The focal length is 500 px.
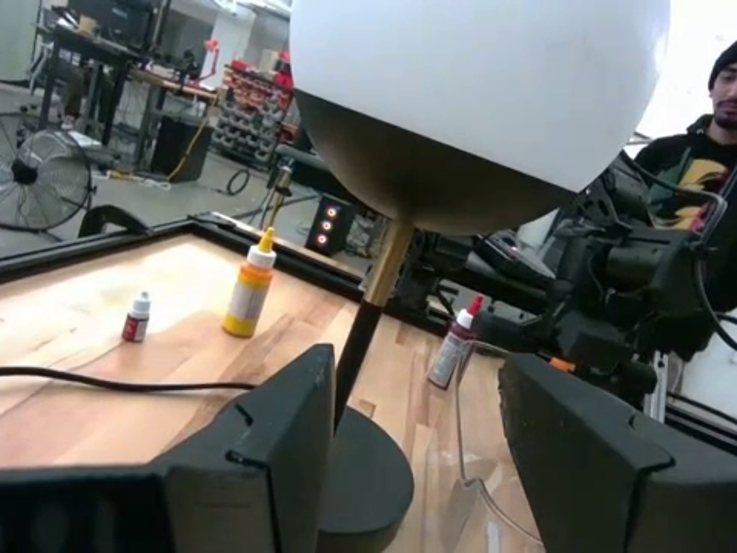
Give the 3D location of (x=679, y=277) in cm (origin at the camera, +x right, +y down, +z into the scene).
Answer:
(27.2, 0.1, 42.6)

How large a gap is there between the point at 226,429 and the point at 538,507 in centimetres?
5.7

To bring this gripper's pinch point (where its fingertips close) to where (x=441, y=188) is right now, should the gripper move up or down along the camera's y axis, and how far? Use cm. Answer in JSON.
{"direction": "up", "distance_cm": 6.7}

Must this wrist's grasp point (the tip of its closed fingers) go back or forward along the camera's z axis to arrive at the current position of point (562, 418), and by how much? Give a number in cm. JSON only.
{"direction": "back", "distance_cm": 3.2}

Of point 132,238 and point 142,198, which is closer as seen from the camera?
point 132,238

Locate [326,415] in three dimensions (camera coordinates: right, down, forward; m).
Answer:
(-0.008, 0.025, 0.091)

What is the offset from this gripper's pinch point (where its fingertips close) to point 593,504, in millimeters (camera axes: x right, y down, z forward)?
(20, 13, -40)

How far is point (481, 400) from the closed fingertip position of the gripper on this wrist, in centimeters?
54.0

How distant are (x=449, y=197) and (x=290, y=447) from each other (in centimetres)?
21.6

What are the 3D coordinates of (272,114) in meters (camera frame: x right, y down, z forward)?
(-0.858, -1.454, 4.481)

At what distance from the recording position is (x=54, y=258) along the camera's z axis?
56.6 centimetres

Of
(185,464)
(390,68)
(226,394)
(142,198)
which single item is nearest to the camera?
(185,464)

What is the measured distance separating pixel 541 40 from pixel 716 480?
225 millimetres

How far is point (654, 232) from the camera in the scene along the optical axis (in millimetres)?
446

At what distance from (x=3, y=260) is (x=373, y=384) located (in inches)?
16.30

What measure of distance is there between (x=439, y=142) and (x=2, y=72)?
5.146 m

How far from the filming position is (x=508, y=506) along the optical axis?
446 mm

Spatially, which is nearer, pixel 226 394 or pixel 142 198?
pixel 226 394

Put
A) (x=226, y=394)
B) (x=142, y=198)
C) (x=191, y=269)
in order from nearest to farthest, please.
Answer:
1. (x=226, y=394)
2. (x=191, y=269)
3. (x=142, y=198)

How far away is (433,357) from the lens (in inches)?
27.26

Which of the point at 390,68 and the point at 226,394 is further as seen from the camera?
the point at 226,394

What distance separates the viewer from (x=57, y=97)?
11.439 ft

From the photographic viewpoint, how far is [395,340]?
0.701m

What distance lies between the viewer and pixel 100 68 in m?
3.491

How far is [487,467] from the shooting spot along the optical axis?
49.0 cm

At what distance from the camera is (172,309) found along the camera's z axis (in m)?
0.575

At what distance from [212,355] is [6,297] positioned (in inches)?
7.96
